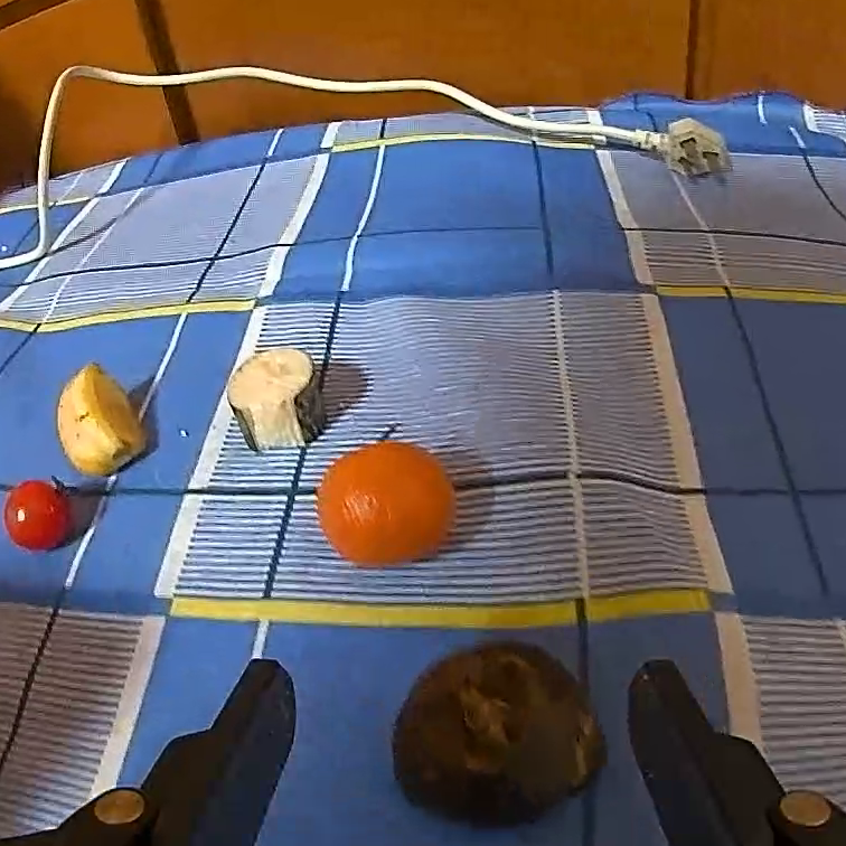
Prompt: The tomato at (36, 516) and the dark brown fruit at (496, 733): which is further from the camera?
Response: tomato

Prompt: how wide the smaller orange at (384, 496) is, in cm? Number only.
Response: 3.9

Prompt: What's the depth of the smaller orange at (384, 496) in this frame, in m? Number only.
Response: 0.184

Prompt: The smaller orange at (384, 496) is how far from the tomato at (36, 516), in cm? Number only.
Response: 12.8

